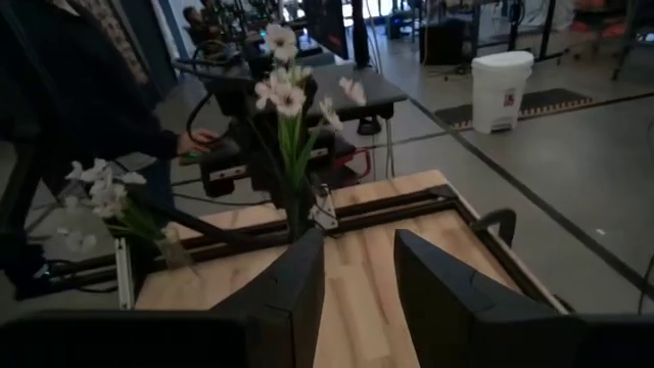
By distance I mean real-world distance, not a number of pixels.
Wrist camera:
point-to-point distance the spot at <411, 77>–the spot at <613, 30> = 2.44 m
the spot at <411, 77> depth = 4.62 m
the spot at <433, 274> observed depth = 0.07 m
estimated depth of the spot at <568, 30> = 4.48 m
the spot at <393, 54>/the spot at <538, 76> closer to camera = The spot at <538, 76>
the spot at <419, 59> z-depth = 5.09 m
